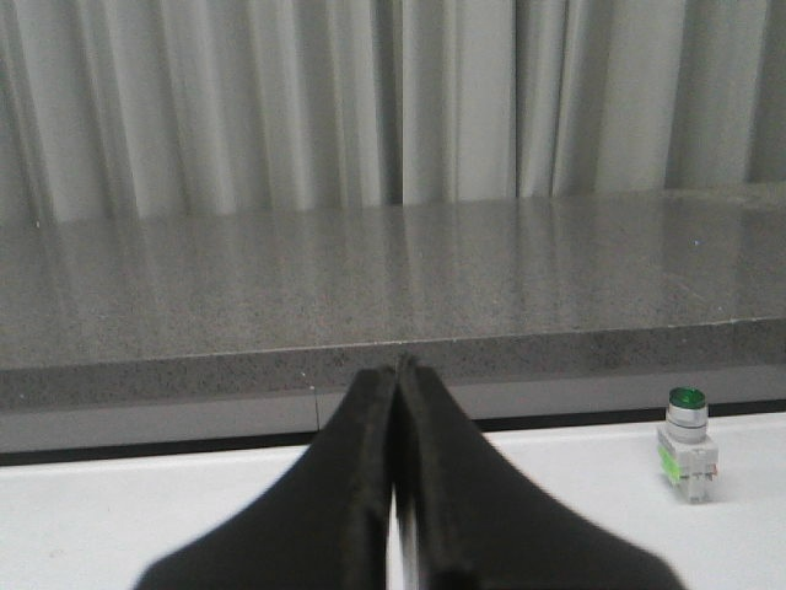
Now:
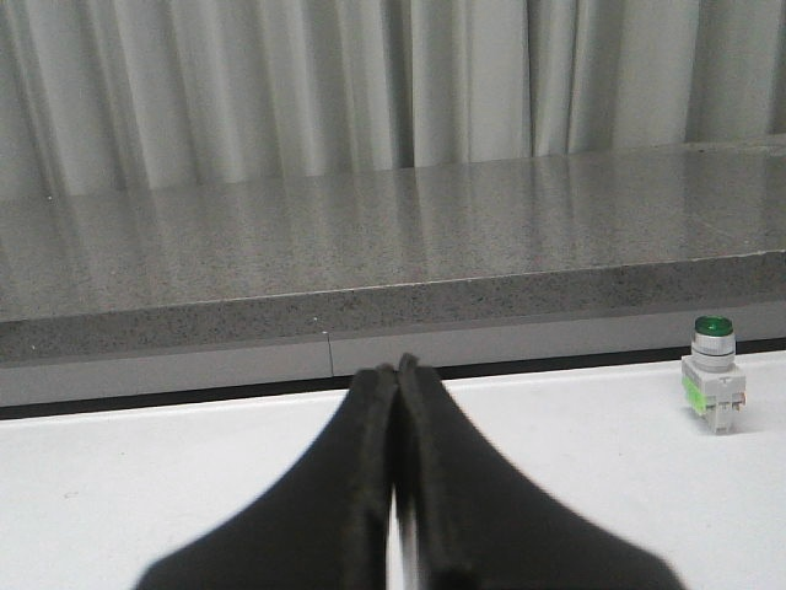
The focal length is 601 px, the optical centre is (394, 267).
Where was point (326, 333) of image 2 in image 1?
[313, 388]
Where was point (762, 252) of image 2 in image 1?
[734, 320]
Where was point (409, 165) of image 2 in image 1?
[397, 202]
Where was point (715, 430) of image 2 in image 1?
[689, 499]
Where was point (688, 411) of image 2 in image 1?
[663, 478]
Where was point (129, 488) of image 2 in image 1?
[115, 547]
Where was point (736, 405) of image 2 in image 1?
[708, 475]
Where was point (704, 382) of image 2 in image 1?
[678, 453]
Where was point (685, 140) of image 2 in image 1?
[665, 187]
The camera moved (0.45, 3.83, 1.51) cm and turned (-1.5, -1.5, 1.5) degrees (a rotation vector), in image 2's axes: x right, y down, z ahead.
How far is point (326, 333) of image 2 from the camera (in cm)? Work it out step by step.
Same point in image 1: (313, 388)
Lens distortion: small
With the camera's turn undone = (313, 388) rotated by (1.5, 1.5, -1.5) degrees = (332, 373)
Parallax in y = 373 - 333 = 40 px
Pixels from centre = 373 - 267 = 106 px
Depth = (focal length · move down - pixels from centre · move ahead) / parallax = (601 · 3.83 - 106 · 1.51) / 40 = (2301.83 - 160.06) / 40 = 2141.77 / 40 = 53.5 cm
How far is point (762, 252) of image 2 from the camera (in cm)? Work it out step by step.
Same point in image 1: (734, 320)
Lens distortion: small
With the camera's turn undone = (734, 320) rotated by (1.5, 1.5, -1.5) degrees = (756, 296)
Parallax in y = 296 - 252 = 44 px
Pixels from centre = 296 - 267 = 29 px
Depth = (focal length · move down - pixels from centre · move ahead) / parallax = (601 · 3.83 - 29 · 1.51) / 44 = (2301.83 - 43.79) / 44 = 2258.04 / 44 = 51.3 cm
